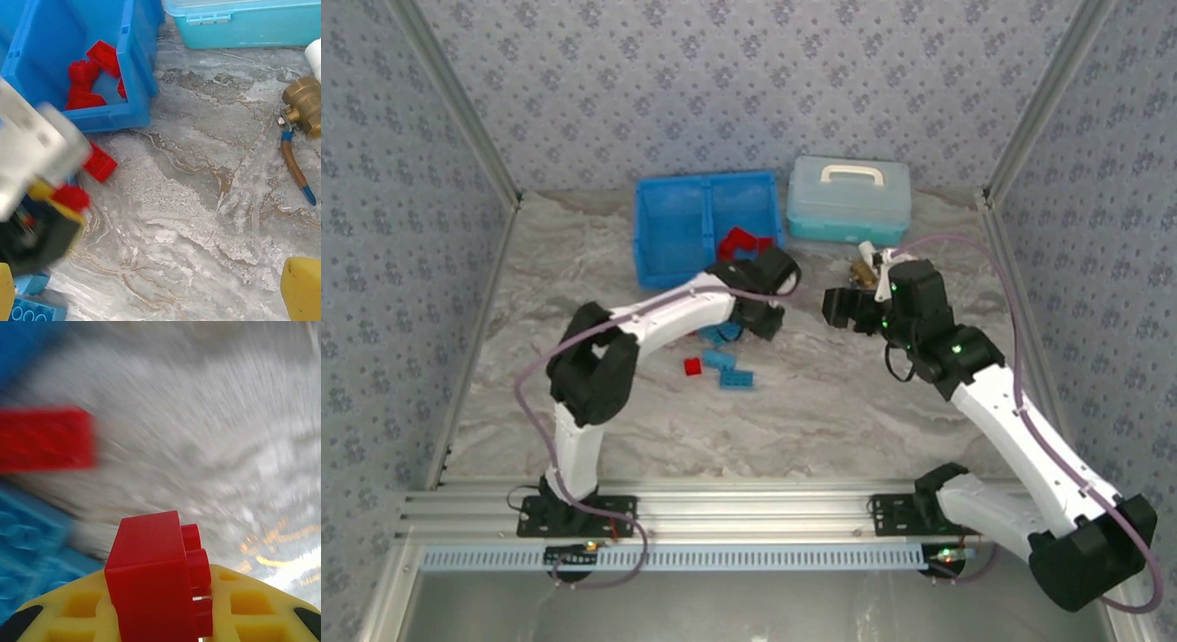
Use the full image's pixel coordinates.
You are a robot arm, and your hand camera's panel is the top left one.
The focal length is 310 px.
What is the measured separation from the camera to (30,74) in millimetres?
372

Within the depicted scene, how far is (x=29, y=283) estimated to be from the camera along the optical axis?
1.054ft

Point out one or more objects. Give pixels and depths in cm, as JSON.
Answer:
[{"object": "pale-blue case", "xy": [268, 9], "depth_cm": 33.4}, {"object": "brass-and-white fitting", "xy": [319, 99], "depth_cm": 31.0}]

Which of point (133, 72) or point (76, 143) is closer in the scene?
point (76, 143)

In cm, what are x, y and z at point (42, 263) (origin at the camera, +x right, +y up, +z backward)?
(-8.0, -7.0, -20.5)

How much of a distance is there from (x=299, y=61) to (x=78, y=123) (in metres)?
0.277

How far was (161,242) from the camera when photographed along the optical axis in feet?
1.080

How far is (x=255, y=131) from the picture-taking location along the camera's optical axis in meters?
0.352

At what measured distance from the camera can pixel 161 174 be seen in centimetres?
36.3

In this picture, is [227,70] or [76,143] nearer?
[76,143]

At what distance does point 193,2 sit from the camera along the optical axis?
13.95 inches

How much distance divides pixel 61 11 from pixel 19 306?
1.295 ft

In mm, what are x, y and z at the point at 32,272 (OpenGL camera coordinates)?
(-87, -75, -202)

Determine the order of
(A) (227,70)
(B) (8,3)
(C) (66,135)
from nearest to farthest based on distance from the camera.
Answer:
(C) (66,135)
(A) (227,70)
(B) (8,3)

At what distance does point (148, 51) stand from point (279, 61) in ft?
0.540

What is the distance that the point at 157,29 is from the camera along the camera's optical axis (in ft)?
1.502

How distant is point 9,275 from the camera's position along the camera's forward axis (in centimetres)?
9.1

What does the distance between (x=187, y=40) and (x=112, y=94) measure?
0.126 metres
